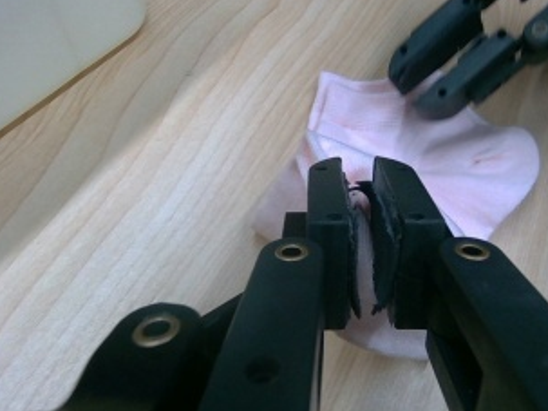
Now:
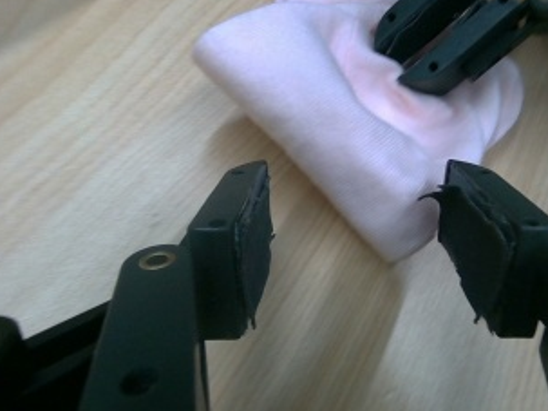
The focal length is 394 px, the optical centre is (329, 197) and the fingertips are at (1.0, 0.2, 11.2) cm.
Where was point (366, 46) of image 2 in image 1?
[391, 118]
